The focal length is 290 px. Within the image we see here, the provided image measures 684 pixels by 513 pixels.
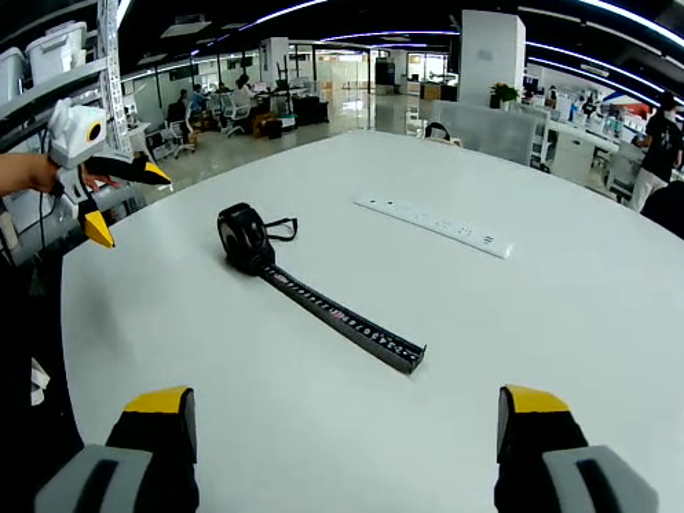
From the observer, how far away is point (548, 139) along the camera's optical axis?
2.27m

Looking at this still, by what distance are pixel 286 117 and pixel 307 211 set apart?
4.53m

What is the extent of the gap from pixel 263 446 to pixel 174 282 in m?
0.28

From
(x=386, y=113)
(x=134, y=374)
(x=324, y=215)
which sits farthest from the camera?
(x=386, y=113)

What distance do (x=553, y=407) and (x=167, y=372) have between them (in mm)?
332

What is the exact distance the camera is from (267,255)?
0.39m

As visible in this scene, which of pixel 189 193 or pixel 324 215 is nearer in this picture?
pixel 324 215

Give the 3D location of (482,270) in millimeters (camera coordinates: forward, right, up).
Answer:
(383, 201, -20)

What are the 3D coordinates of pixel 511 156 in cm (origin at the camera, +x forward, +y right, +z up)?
(90.0, 62.4, 37.1)

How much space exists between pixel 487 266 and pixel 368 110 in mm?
5643

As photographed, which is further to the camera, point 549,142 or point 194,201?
point 549,142

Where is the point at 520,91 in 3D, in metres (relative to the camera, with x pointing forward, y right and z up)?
(4.047, 3.339, 3.095)

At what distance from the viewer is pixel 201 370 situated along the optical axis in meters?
0.26

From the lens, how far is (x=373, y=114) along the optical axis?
5077 millimetres

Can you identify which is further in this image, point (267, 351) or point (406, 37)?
point (406, 37)

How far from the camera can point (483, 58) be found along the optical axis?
3.92 m

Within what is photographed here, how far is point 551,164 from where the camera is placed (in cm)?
232.2

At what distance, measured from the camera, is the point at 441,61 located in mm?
4758

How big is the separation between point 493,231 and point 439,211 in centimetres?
11.1

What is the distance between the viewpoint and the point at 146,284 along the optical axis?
15.00 inches

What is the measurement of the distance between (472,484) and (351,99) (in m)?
6.34

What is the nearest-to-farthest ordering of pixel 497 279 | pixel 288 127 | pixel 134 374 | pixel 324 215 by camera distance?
pixel 134 374
pixel 497 279
pixel 324 215
pixel 288 127

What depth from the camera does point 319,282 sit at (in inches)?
14.80
